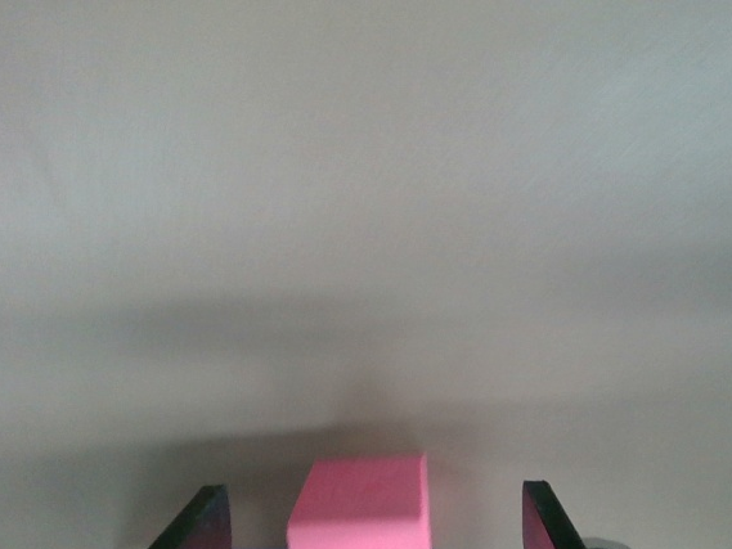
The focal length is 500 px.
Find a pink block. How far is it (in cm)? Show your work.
Pixel: (359, 540)
Opposite edges: (289, 543), (430, 535)
Apparent size = √((430 − 289)² + (543 − 535)²) = 141 px
Real size ≈ 5.9 cm
Distance = focal length × real size / apparent size = 500 × 5.9 / 141 = 20.9 cm
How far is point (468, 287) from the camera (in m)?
0.249
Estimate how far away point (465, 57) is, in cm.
23.1
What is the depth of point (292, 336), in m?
0.258
